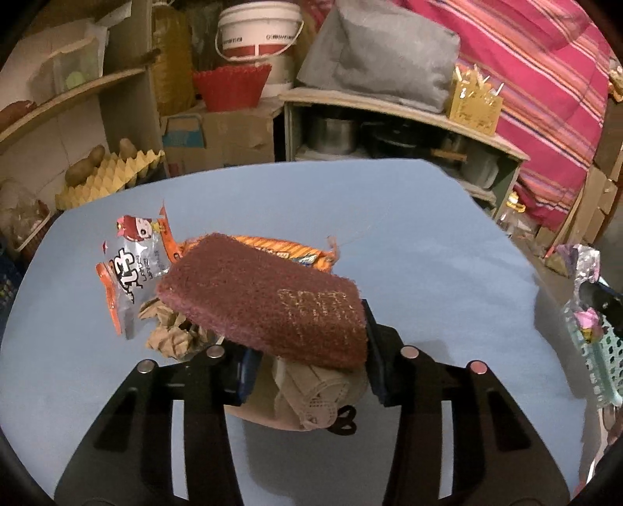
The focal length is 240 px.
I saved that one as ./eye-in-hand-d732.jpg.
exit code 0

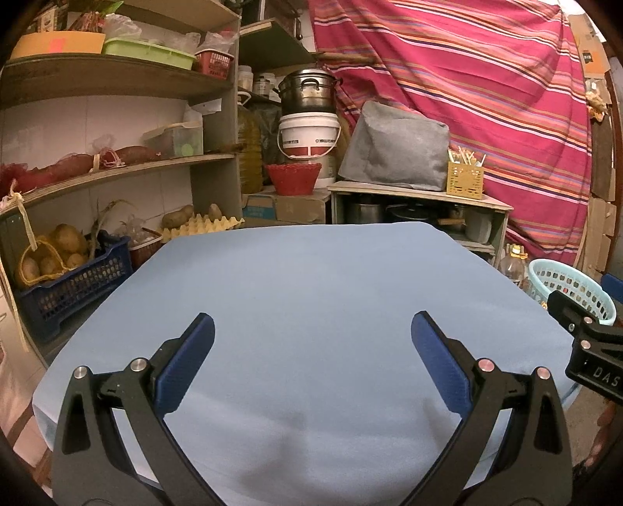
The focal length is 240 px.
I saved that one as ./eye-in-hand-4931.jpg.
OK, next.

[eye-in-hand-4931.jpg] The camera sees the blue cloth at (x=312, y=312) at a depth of 29.7 centimetres.
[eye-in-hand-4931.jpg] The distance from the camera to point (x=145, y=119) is 62.8 centimetres.
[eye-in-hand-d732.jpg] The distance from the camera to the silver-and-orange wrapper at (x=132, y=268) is 12.5 centimetres.
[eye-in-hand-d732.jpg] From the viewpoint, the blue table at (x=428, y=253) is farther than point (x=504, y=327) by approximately 6.4 centimetres.
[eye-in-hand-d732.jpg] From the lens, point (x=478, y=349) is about 14.5 centimetres away.
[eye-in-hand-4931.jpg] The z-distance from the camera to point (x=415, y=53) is 85.2 centimetres.
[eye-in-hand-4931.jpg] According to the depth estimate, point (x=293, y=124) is 101.5 centimetres from the camera.
